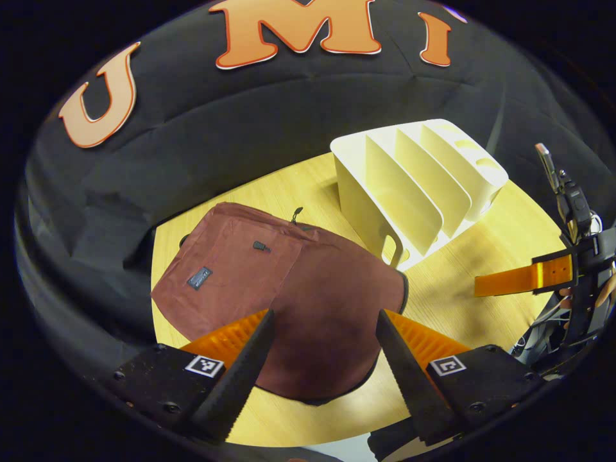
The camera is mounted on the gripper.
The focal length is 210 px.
Input: For this photo, is the schoolbag seen at 269,295 or the spot at pixel 147,276 closer to the camera?
Output: The schoolbag seen at 269,295
Input: How far off is the table seen at 462,289 from whoever took this picture? [millimetres]
Output: 296mm
Input: depth from camera for the spot at pixel 407,260
[millimetres]
Output: 356mm
